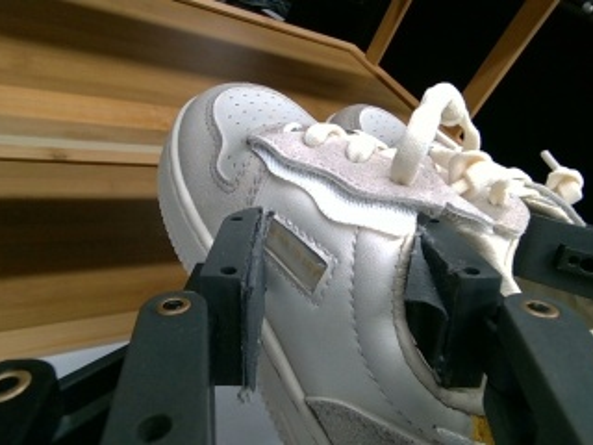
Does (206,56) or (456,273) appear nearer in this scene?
(456,273)

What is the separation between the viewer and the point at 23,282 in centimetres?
29.8

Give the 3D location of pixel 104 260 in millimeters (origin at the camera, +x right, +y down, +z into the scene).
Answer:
(-163, 32, 341)

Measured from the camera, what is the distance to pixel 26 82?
0.18m

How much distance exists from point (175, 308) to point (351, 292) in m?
0.04

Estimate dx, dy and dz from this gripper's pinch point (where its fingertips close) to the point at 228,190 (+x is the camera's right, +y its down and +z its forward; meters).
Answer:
(-0.030, -0.017, 0.006)

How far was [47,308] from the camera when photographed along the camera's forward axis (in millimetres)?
291

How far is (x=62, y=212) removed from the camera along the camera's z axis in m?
0.36

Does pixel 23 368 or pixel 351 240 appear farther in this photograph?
pixel 351 240

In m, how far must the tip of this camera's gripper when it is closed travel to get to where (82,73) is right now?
0.17

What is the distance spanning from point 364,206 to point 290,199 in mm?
18

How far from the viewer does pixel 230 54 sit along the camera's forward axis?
313 millimetres

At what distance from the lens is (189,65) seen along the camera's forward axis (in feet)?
0.88

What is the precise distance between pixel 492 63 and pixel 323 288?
1.045 feet

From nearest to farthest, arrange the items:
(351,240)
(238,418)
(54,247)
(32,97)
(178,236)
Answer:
(351,240), (178,236), (32,97), (238,418), (54,247)

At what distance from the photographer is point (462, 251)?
0.267 ft

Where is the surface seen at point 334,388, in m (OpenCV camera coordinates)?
(0.008, 0.036, 0.086)

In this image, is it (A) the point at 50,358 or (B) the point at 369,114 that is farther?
(A) the point at 50,358

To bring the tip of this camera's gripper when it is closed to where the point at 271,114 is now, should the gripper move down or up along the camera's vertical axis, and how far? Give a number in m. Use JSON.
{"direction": "up", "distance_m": 0.048}

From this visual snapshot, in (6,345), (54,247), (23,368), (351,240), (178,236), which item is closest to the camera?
(23,368)

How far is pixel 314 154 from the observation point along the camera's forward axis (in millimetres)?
109

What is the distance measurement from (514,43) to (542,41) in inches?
36.15

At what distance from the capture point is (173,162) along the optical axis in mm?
137

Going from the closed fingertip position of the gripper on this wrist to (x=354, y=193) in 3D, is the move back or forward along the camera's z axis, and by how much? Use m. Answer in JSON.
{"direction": "back", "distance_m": 0.019}

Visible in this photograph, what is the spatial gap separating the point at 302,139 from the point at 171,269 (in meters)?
0.28

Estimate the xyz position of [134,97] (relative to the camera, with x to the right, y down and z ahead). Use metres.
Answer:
(-0.085, -0.065, 0.209)
